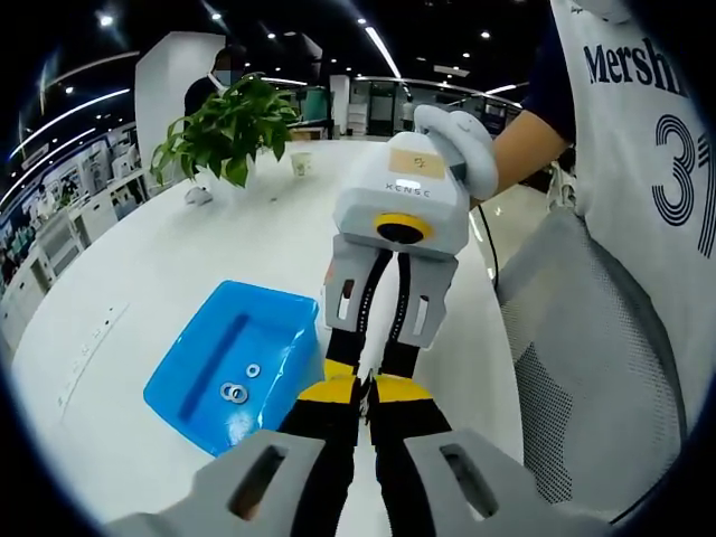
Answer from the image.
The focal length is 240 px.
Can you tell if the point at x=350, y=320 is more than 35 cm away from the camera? no
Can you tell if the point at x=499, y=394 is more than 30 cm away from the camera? no
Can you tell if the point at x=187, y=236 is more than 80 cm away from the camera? no
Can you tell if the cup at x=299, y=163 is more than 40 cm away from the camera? yes
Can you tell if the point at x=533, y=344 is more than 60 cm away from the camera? no
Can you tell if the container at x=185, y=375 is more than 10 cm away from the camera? yes
